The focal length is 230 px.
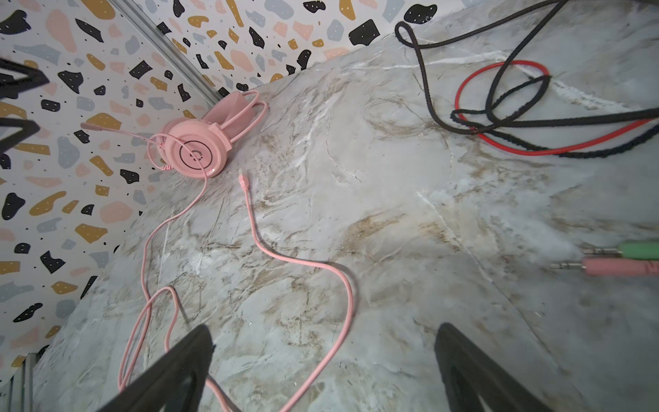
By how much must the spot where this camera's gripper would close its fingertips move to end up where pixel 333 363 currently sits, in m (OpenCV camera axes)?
(0.008, 0.064, 0.083)

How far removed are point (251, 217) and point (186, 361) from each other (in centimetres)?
25.5

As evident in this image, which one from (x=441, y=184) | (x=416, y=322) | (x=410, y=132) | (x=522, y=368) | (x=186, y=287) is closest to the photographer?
(x=522, y=368)

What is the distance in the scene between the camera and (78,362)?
0.376 m

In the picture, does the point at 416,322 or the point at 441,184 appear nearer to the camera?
the point at 416,322

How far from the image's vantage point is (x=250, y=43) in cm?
54.3

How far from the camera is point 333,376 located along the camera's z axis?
173 millimetres

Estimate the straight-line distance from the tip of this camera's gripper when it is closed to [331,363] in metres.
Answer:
0.106

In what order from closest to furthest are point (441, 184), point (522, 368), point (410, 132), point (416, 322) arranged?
point (522, 368), point (416, 322), point (441, 184), point (410, 132)

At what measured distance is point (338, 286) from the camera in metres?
0.207

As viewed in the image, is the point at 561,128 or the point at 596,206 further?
the point at 561,128

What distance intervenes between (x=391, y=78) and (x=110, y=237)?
0.733 m

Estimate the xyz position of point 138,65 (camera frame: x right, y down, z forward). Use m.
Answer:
(-0.488, -0.339, 0.608)

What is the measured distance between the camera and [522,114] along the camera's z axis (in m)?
0.197

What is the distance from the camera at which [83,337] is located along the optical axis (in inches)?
16.10

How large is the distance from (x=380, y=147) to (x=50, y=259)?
2.430ft

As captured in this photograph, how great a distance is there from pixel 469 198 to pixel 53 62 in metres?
0.821

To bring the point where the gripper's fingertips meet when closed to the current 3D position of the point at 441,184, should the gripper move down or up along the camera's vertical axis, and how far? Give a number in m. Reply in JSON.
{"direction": "up", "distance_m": 0.066}

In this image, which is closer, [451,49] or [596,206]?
[596,206]

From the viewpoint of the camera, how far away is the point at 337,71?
413 mm

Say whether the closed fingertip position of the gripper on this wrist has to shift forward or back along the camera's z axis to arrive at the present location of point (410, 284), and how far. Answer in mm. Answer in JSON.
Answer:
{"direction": "forward", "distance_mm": 83}

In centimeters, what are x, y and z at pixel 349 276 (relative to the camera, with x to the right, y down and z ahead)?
(2.2, 6.0, 20.6)

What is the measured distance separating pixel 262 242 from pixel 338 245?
11.0cm

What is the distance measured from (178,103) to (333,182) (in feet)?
2.141

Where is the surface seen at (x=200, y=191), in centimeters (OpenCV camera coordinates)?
(-24.7, -2.4, 46.3)

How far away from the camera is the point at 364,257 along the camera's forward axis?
0.208 meters

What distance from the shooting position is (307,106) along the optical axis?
40.7cm
